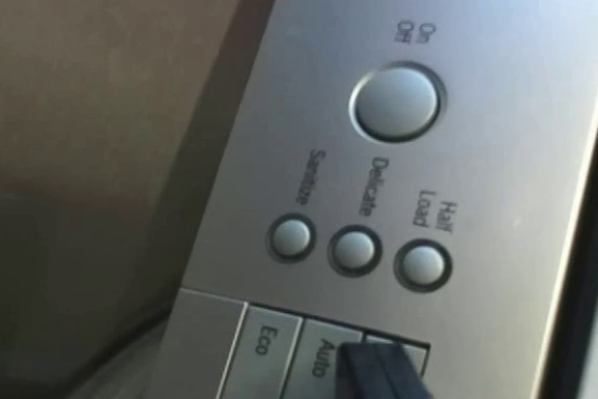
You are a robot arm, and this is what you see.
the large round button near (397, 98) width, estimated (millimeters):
22
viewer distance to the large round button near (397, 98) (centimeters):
19.6
